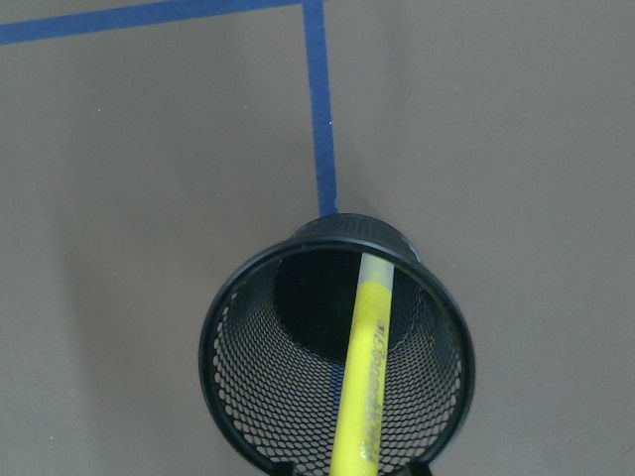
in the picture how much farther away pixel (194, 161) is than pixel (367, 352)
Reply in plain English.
0.069 meters, approximately.
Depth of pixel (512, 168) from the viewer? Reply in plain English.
Somewhere near 0.224 meters.
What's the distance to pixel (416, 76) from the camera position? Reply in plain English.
Roughly 0.222 meters from the viewpoint.
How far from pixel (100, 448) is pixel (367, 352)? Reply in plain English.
I'd say 0.202 meters.
